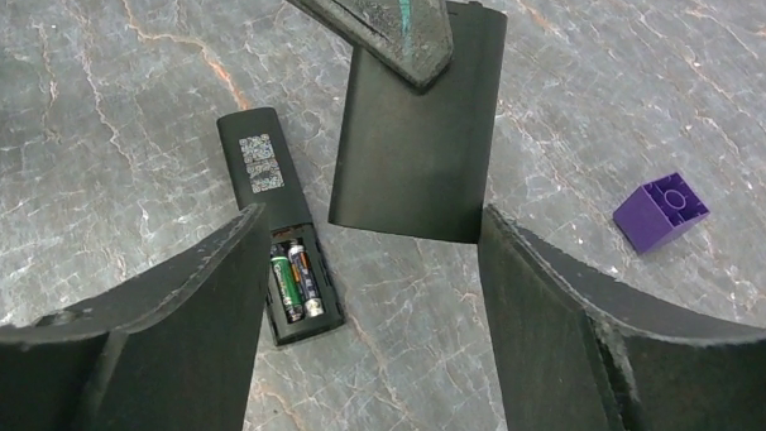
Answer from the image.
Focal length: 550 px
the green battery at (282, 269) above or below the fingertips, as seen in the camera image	below
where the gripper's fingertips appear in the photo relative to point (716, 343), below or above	above
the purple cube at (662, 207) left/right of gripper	right
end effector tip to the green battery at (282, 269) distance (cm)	16.9
